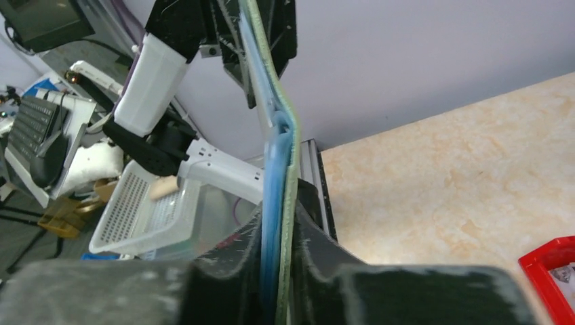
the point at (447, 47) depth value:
0.679 m
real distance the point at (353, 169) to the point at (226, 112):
0.367 m
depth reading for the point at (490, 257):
0.484 m
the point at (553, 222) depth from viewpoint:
0.484 m
